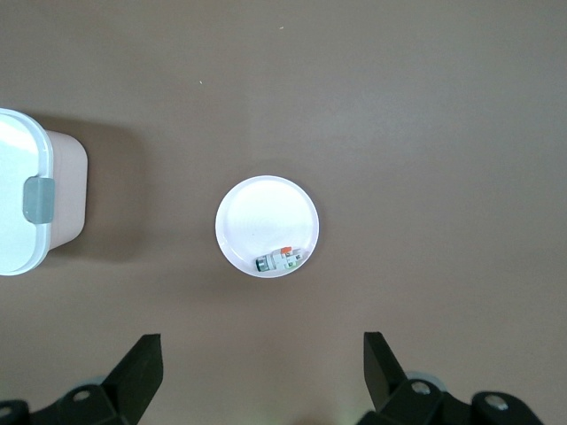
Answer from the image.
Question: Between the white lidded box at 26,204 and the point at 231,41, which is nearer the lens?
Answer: white lidded box at 26,204

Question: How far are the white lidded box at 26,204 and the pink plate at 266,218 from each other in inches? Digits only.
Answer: 14.2

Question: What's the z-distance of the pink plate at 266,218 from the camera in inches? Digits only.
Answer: 24.5

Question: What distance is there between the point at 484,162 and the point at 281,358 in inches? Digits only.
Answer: 20.5

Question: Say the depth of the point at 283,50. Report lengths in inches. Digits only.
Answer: 23.2

